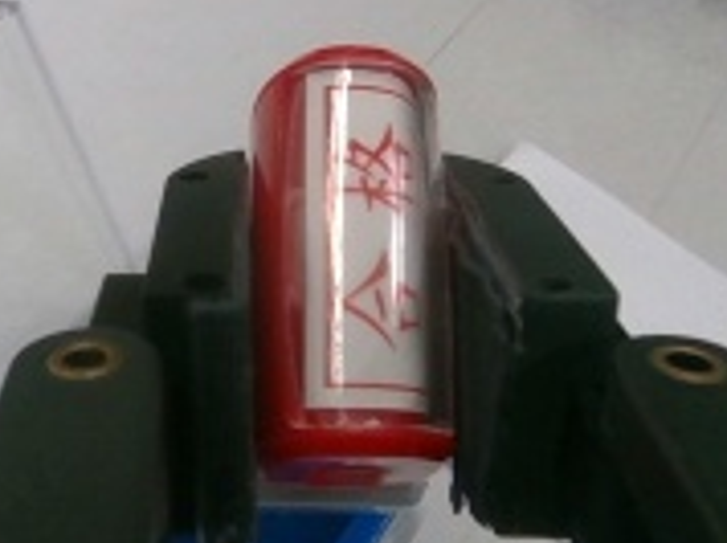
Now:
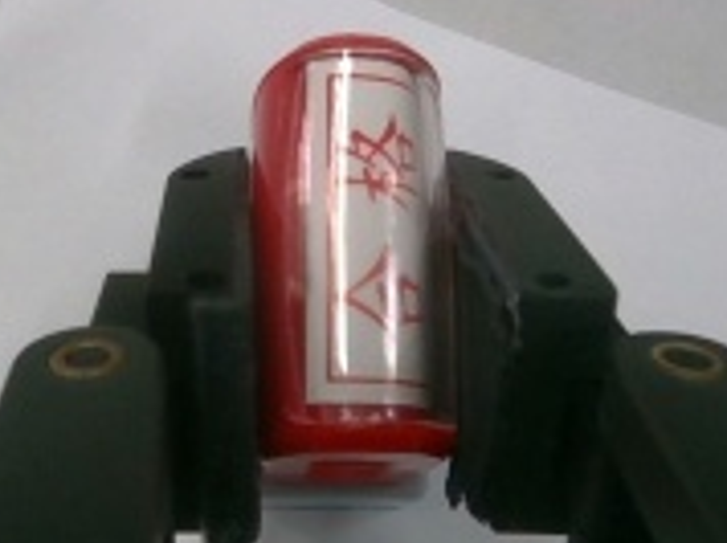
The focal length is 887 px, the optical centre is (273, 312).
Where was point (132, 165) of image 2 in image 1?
hidden
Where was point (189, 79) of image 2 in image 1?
hidden
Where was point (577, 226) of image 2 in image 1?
out of view
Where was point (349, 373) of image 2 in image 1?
moved
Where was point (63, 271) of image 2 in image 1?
hidden
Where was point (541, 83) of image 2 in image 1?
out of view
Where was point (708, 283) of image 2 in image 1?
out of view
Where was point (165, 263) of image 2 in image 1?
on the gripper
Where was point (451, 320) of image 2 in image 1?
on the gripper
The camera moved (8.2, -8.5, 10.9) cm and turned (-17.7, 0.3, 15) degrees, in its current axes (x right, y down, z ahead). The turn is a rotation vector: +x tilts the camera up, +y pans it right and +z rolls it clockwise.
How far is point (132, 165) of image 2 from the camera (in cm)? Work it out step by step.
In image 1: hidden, so can't triangulate
Depth by eye ≈ 13.1 cm
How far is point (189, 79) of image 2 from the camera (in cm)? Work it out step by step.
In image 1: hidden, so can't triangulate
Depth by eye ≈ 13.5 cm
